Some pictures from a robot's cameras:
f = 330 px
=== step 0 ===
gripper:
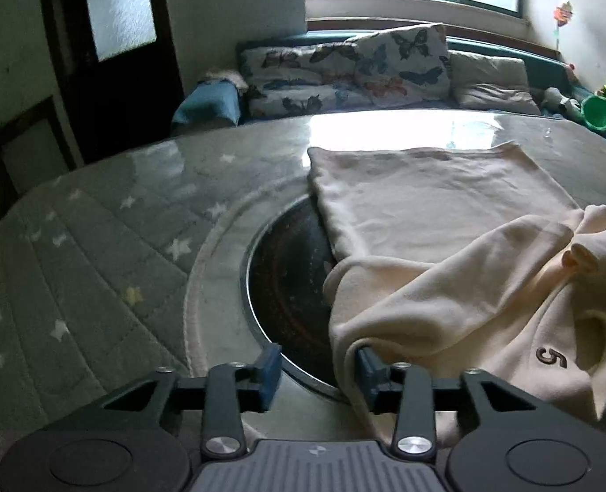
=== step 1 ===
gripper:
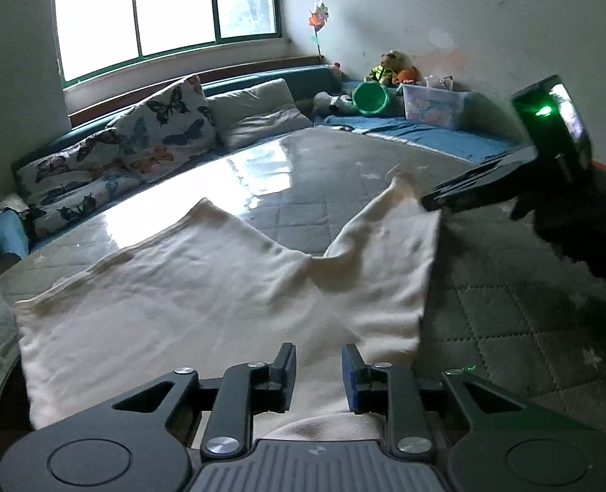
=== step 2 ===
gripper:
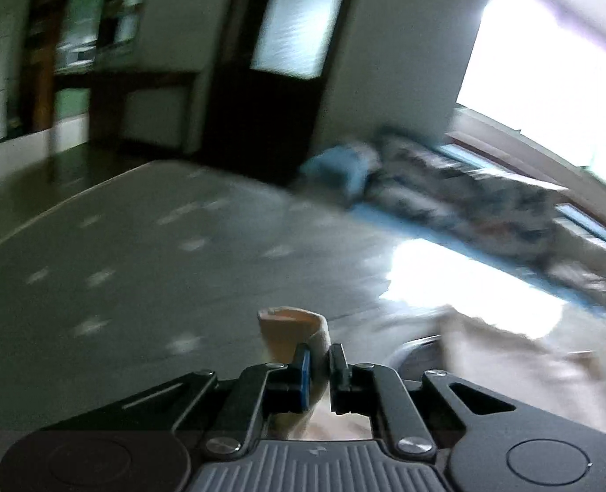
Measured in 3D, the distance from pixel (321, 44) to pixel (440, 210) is 149.4 cm.
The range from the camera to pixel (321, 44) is 207.5 cm.
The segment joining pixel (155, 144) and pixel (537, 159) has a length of 302.2 cm.
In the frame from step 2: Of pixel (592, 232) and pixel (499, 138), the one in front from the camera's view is pixel (592, 232).
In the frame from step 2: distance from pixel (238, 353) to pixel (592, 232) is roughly 231.7 cm
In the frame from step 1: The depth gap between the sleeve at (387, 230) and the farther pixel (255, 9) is 215.8 cm.
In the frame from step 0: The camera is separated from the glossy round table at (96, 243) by 31.2 cm.
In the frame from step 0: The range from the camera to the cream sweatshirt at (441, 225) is 27.6 cm.
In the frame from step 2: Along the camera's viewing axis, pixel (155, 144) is 233.2 cm out.
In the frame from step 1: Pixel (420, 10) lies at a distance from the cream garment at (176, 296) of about 234.4 cm.
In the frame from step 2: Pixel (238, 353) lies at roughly 26.9 cm from the camera.
